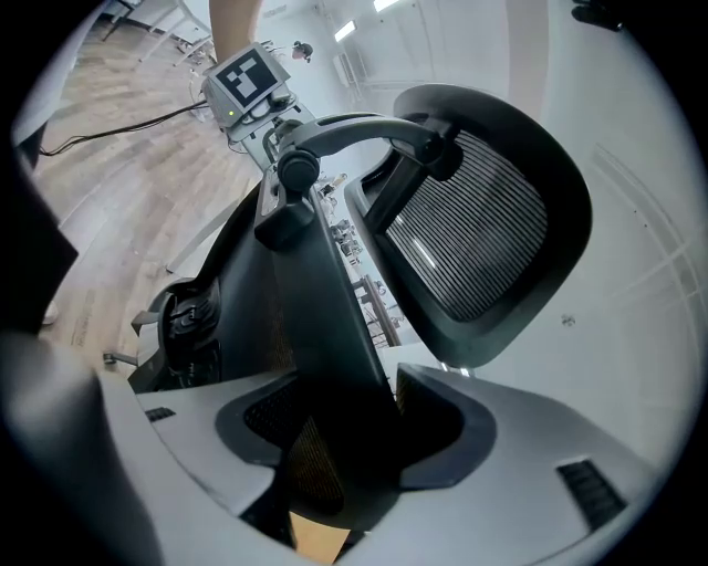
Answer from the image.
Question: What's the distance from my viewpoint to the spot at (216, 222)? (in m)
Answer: 0.61

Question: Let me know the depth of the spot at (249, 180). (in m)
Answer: 2.12

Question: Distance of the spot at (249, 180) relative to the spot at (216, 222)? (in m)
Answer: 2.22

